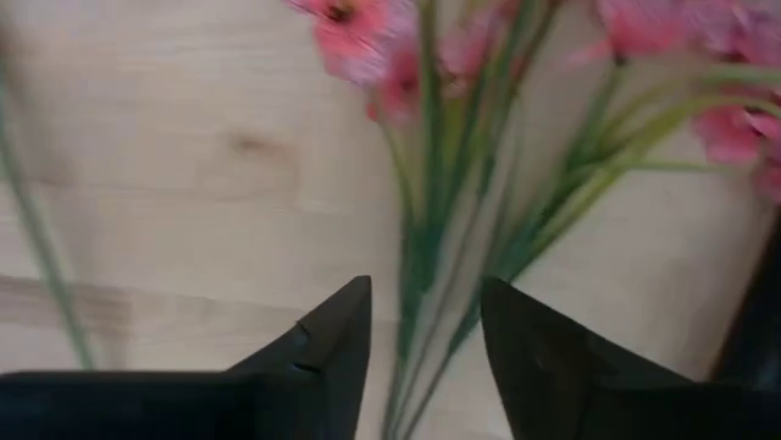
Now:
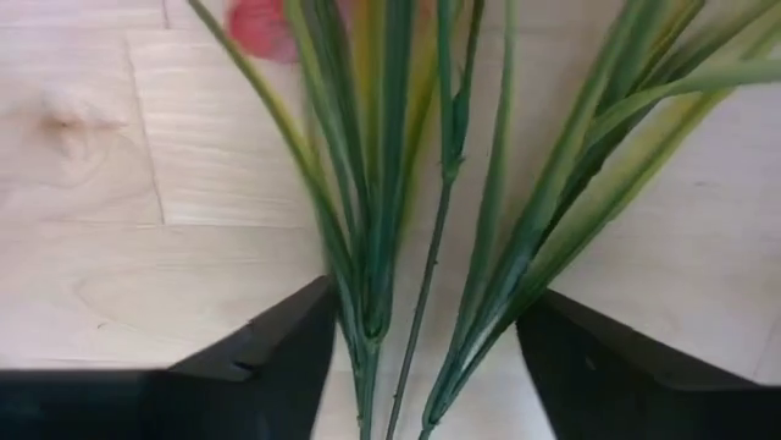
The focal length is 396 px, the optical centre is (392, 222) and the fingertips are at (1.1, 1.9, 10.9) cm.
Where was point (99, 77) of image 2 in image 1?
[282, 119]
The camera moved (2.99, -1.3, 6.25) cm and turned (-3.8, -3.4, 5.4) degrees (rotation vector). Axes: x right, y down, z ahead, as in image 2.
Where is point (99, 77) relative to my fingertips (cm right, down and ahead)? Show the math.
In image 1: (282, 119)
Lens distortion: small
Corrected for the turn = (282, 119) rotated by (3.8, 3.4, -5.4) degrees = (295, 102)
Disparity in x = 295 - 99 = 196 px
Pixels from centre = 295 - 392 = -97 px
Depth = (focal length × move right - pixels from centre × move ahead) / disparity = (396 × 2.99 - (-97) × 6.25) / 196 = (1184.04 - (-606.25)) / 196 = 1790.29 / 196 = 9.1 cm
Right of the camera = (x - centre x) × depth / focal length = (99 - 392) × 9.1 / 396 = -6.7 cm
Down from the camera = (y - centre y) × depth / focal length = (77 - 222) × 9.1 / 396 = -3.3 cm
Offset = (right, down, depth) - fingertips = (-6.7, -3.3, 9.1) - (1.1, 1.9, 10.9) = (-7.8, -5.2, -1.8) cm
Between the fingers? no
